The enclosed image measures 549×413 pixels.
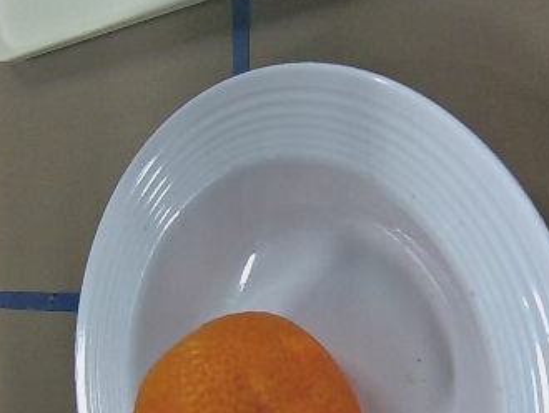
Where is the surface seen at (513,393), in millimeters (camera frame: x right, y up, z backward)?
(65, -51, -203)

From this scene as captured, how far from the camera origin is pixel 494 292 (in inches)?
8.12

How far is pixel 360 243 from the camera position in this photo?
10.27 inches

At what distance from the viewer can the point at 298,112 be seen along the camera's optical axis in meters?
0.25

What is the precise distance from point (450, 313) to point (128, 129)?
0.625 feet

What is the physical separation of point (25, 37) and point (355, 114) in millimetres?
248

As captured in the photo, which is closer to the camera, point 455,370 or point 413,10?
point 455,370

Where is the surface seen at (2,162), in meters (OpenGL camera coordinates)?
(-0.152, 0.024, -0.442)

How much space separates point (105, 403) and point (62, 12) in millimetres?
198

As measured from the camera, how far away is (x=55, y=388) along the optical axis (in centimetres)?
40.1

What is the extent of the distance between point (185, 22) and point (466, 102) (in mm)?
144

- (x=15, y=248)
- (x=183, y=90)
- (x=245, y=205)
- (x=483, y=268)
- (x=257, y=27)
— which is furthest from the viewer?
(x=15, y=248)

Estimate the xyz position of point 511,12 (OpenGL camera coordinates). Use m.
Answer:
(0.072, 0.059, -0.237)

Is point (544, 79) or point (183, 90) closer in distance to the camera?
point (544, 79)

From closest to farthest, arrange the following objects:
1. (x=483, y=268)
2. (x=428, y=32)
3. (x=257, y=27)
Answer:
(x=483, y=268), (x=428, y=32), (x=257, y=27)

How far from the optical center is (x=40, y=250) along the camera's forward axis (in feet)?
1.36

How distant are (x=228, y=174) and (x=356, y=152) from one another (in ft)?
0.19

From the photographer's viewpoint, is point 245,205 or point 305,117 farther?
point 245,205

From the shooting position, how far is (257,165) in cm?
27.2

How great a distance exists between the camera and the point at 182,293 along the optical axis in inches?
12.08

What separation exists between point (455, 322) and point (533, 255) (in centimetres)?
4.5

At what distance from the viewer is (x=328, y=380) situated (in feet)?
0.78

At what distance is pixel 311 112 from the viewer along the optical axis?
9.87 inches
